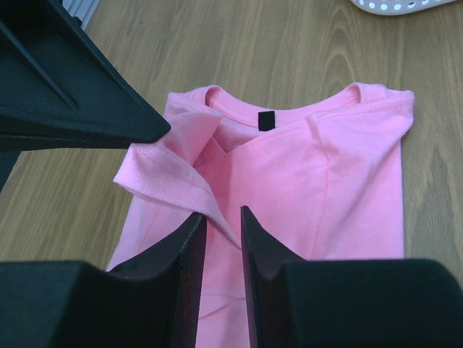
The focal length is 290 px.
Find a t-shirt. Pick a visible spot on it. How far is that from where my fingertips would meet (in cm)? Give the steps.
Where the fingertips would meet: at (222, 213), depth ~ 14.9 cm
T-shirt: at (317, 177), depth ~ 22.8 cm
Forward = object depth - fingertip depth = 22.8 - 14.9 = 7.9 cm
Right of the fingertips ~ 7.2 cm
Down from the fingertips ~ -1.8 cm
Total distance = sqrt(forward**2 + right**2 + down**2) = sqrt(7.9**2 + 7.2**2 + (-1.8)**2) = 10.8 cm
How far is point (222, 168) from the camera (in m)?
0.261
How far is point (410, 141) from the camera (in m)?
0.226
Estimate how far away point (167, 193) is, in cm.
12.7
